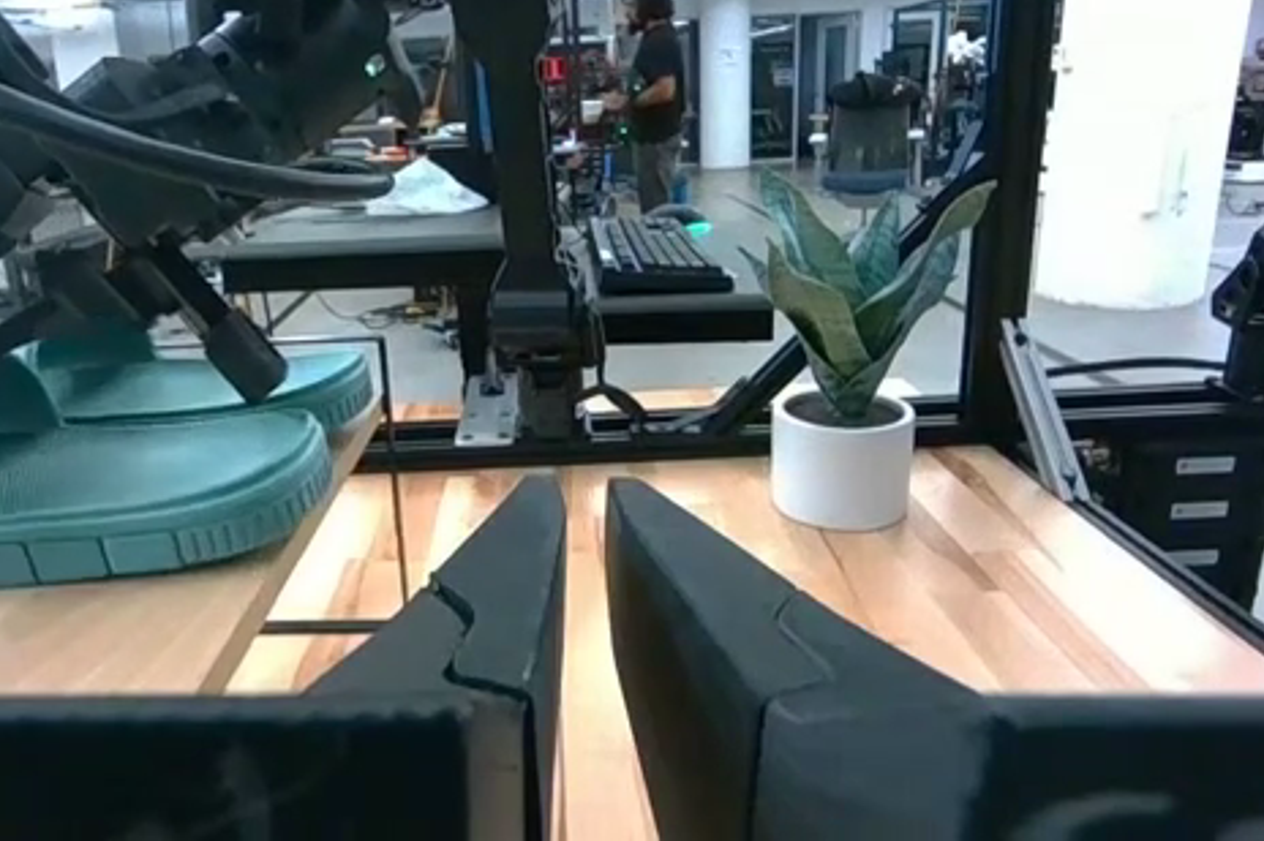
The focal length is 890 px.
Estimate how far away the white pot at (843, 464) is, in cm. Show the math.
True span ≈ 9.2 cm
Opposite edges: (773, 459), (912, 464)
Apparent span = √((912 − 773)² + (464 − 459)²) = 139 px
Depth = focal length × true span / apparent span = 890 × 9.2 / 139 = 58.9 cm
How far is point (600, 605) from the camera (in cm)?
53.2
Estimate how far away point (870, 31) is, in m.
4.128
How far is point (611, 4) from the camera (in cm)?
380.3
